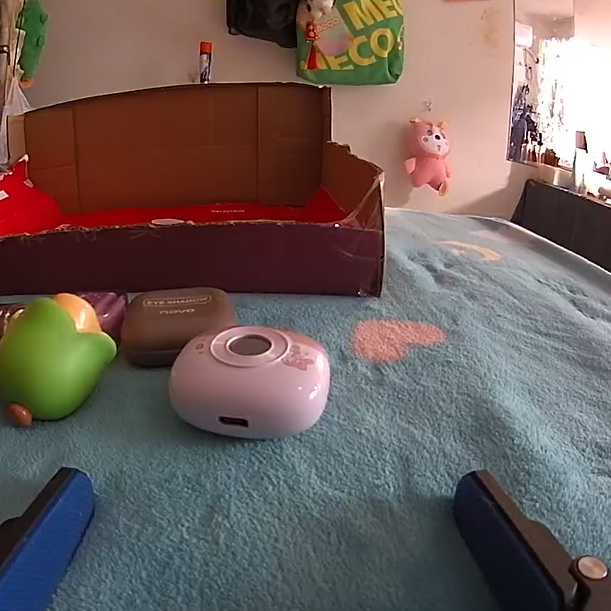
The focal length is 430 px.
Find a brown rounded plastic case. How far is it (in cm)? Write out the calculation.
Position in the image: (178, 326)
Endpoints: (121, 332), (236, 322)
Apparent size = sqrt((236 - 121)^2 + (332 - 322)^2) = 115 px
Real size: about 4.6 cm
Distance from the camera = focal length * real size / apparent size = 430 * 4.6 / 115 = 17.2 cm
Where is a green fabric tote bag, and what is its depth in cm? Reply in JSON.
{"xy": [355, 38], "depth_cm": 95.7}
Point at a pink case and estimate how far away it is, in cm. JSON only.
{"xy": [250, 381], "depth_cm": 12.4}
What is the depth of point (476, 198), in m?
1.333
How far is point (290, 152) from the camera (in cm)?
42.4
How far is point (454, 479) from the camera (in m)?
0.115
